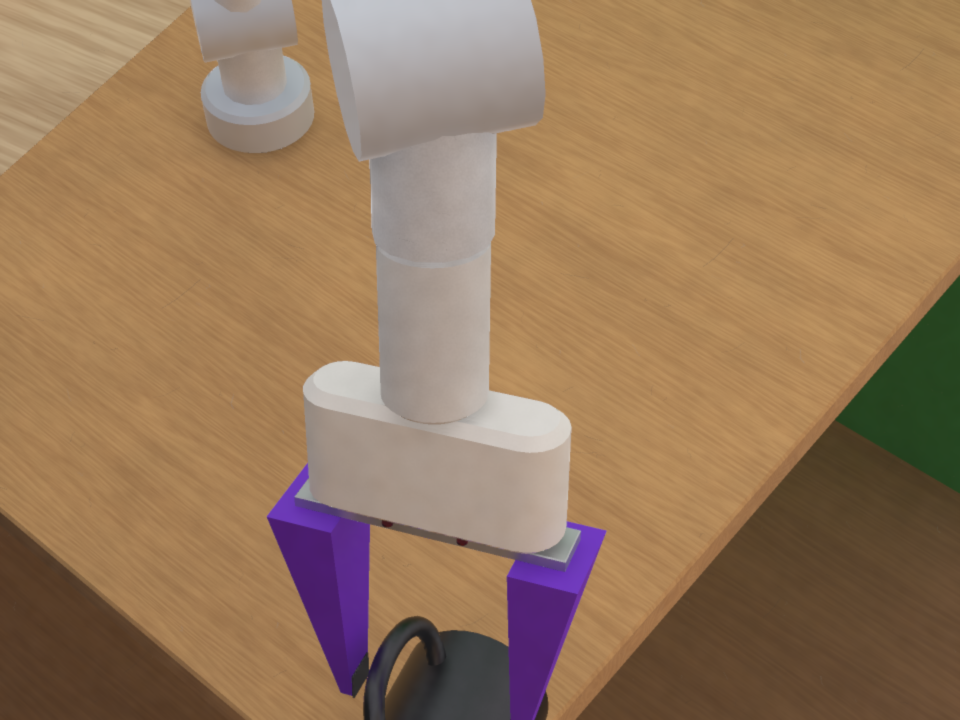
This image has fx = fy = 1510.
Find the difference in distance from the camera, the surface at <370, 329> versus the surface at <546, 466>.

39.4 cm

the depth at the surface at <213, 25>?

101.4 cm

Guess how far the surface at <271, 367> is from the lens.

97.3 cm

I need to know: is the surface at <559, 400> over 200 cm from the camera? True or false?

false

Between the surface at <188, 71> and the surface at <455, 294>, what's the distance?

66.2 cm

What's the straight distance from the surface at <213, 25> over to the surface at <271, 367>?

23.7 cm

